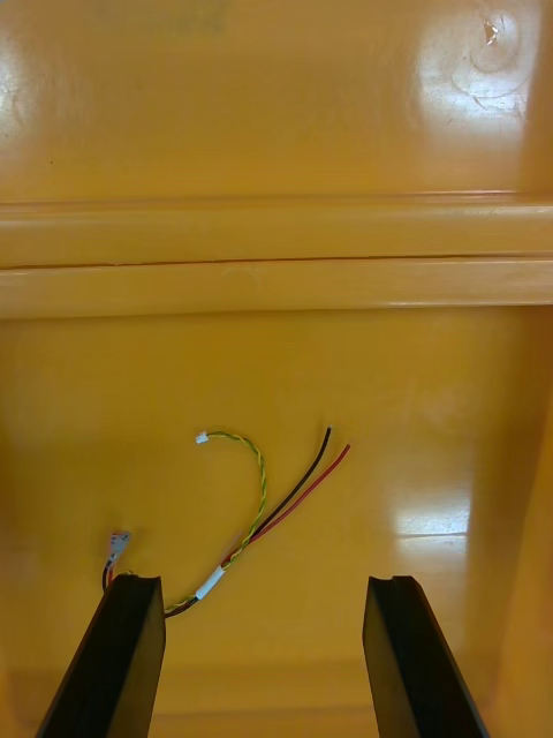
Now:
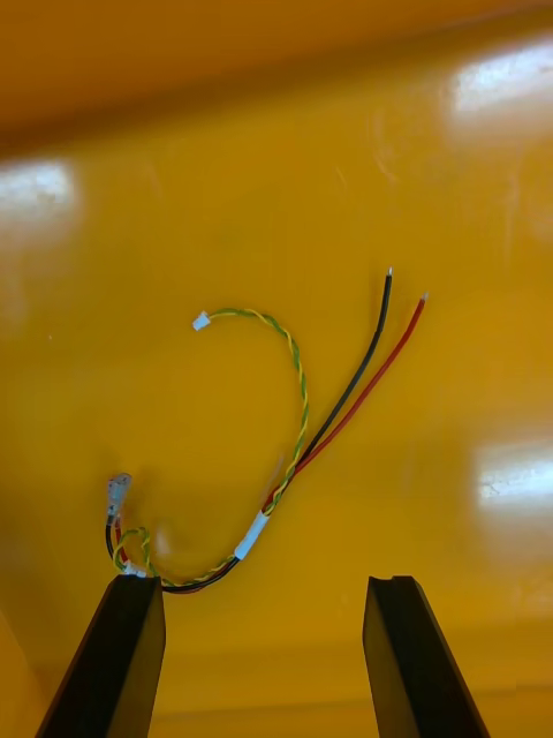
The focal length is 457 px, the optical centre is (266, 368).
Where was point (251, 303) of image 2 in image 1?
[237, 430]
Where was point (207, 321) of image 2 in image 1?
[206, 438]
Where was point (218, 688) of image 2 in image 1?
[162, 697]
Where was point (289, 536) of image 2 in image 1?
[237, 585]
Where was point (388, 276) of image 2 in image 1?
[329, 427]
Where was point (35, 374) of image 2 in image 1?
[71, 456]
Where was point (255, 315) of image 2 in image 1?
[238, 438]
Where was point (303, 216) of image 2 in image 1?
[280, 382]
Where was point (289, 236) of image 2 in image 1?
[269, 392]
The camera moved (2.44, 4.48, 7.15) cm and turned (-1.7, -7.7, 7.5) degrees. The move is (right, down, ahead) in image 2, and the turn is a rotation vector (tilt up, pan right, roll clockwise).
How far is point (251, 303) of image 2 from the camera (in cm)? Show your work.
Same point in image 1: (237, 430)
Lens distortion: small
Corrected for the turn = (237, 430) rotated by (1.7, 7.7, -7.5) degrees = (306, 416)
Shift in y = 416 - 303 = 113 px
Pixels from centre = 416 - 368 = 48 px
Depth = (focal length * move down - pixels from centre * move ahead) / shift = (457 * 4.48 - 48 * 7.15) / 113 = (2047.36 - 343.2) / 113 = 1704.16 / 113 = 15.1 cm
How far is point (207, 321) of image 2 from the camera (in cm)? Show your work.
Same point in image 1: (206, 438)
Lens distortion: small
Corrected for the turn = (206, 438) rotated by (1.7, 7.7, -7.5) degrees = (276, 427)
Shift in y = 427 - 321 = 106 px
Pixels from centre = 427 - 368 = 59 px
Depth = (focal length * move down - pixels from centre * move ahead) / shift = (457 * 4.48 - 59 * 7.15) / 106 = (2047.36 - 421.85) / 106 = 1625.51 / 106 = 15.3 cm
